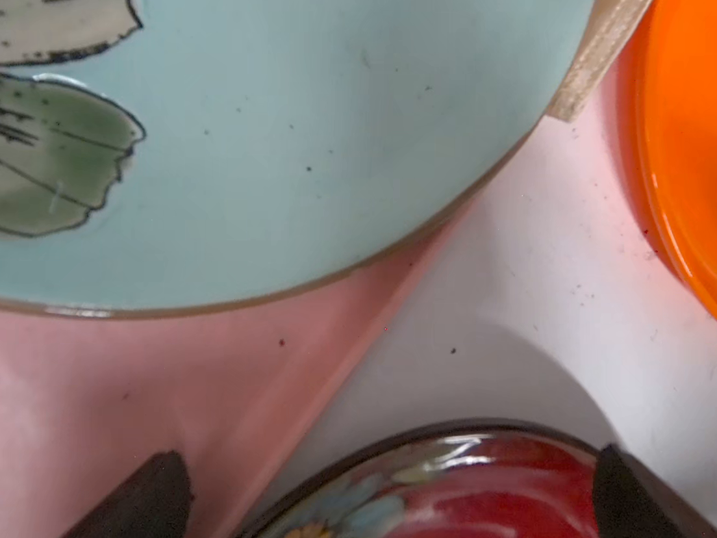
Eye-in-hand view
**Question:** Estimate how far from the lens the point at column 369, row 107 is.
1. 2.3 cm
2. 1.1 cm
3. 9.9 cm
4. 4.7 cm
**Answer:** 3

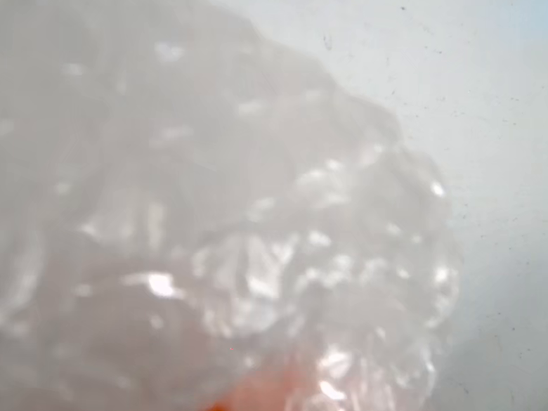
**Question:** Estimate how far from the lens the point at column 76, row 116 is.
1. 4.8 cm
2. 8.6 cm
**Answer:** 2

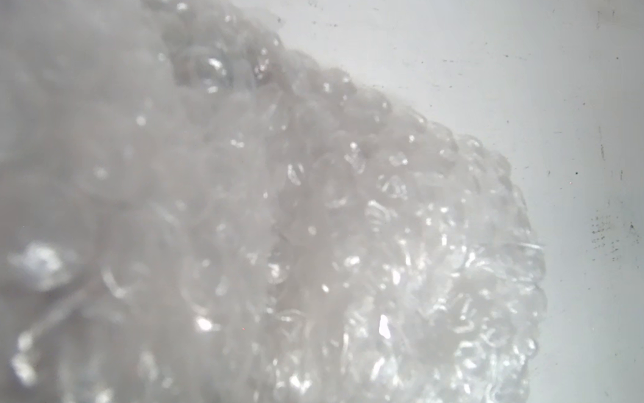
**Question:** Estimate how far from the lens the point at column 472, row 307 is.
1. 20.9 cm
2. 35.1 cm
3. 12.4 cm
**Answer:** 3

